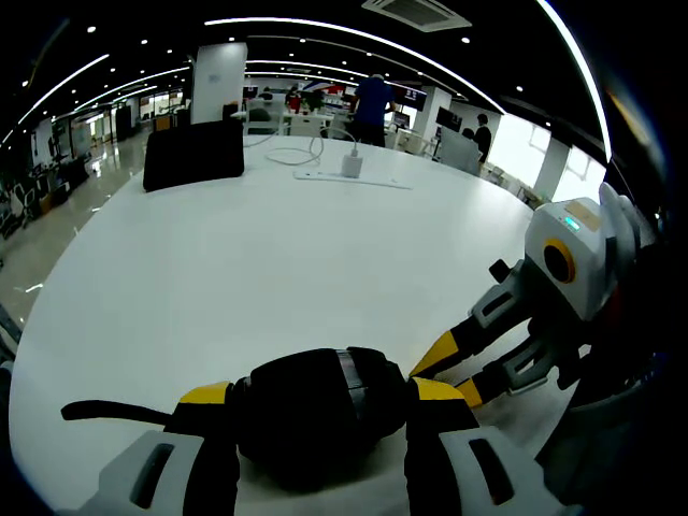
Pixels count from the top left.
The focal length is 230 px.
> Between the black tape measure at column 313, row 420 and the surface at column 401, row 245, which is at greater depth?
surface at column 401, row 245
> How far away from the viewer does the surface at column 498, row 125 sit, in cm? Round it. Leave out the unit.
379
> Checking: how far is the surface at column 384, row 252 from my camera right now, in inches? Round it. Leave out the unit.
12
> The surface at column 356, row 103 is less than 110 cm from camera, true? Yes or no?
No.
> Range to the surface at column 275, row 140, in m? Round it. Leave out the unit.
0.77
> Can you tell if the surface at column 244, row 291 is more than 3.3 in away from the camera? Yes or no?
Yes.
